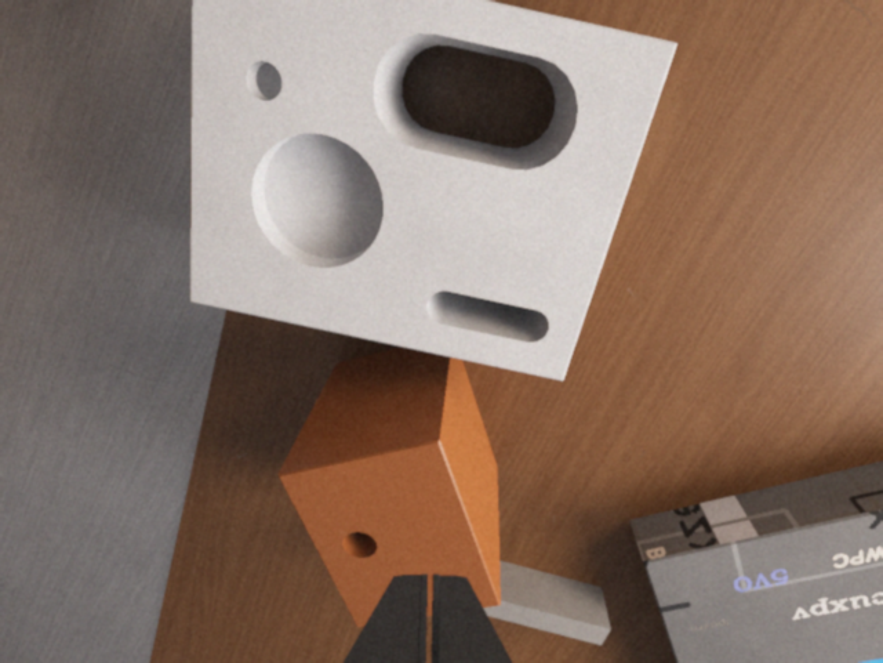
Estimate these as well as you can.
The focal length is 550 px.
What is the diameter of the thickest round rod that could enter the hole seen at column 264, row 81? 9 millimeters
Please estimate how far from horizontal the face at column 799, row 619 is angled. 0 deg
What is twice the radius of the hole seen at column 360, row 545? 10 millimeters
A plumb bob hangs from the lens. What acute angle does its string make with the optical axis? 25 deg
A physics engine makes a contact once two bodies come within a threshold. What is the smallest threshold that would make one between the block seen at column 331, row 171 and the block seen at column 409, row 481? 14 millimeters
